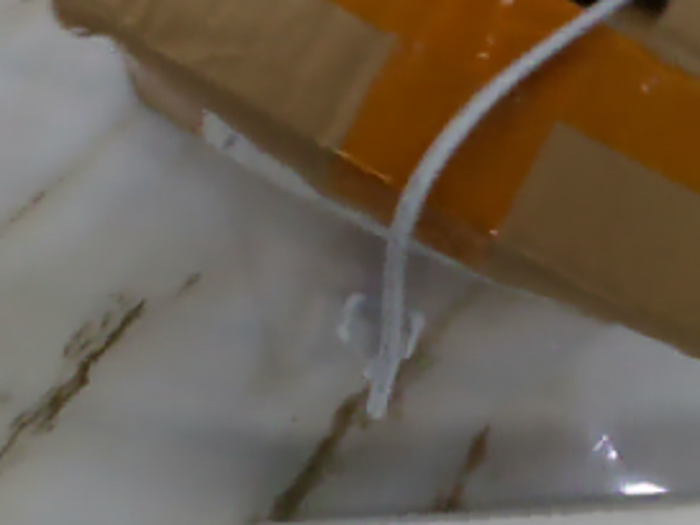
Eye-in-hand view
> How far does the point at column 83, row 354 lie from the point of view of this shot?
16.6 inches
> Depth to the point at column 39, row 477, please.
16.4 inches
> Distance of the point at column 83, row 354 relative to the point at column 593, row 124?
8.6 inches
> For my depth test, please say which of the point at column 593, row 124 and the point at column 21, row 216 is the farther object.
The point at column 21, row 216
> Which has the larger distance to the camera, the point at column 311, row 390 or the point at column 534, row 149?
The point at column 311, row 390
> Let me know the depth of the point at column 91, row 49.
17.1 inches
